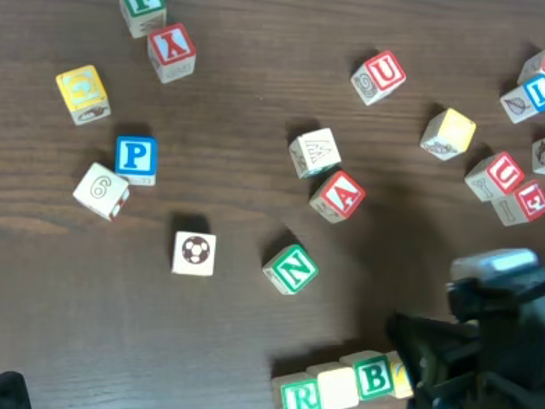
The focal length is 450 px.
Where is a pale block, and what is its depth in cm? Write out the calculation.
Position in the image: (495, 175)
Endpoints: (482, 162), (508, 193)
Span in the image = √((508 − 482)² + (193 − 162)²) = 40 px
True span ≈ 3.5 cm
Depth = focal length × true span ÷ span in the image = 450 × 3.5 ÷ 40 = 39.4 cm
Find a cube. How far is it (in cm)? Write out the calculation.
Position in the image: (103, 189)
Endpoints: (91, 209), (114, 174)
Span in the image = √((114 − 91)² + (209 − 174)²) = 42 px
True span ≈ 3.1 cm
Depth = focal length × true span ÷ span in the image = 450 × 3.1 ÷ 42 = 33.2 cm
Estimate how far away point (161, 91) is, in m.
0.383
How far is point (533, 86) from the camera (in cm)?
41.7
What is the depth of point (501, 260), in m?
0.253
